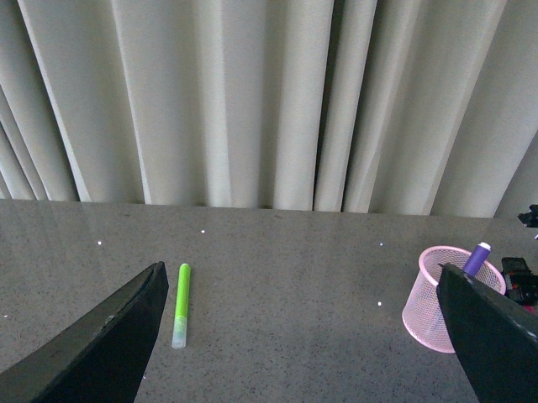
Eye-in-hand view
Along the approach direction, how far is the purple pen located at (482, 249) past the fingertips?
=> Estimated 230 mm.
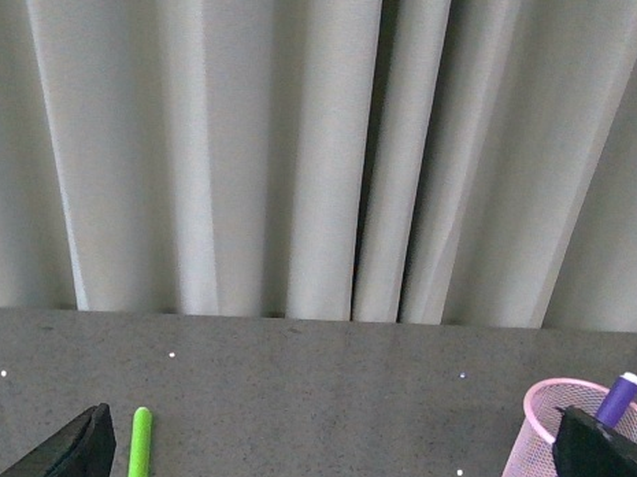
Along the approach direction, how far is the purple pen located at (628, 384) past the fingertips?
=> Estimated 234 mm.
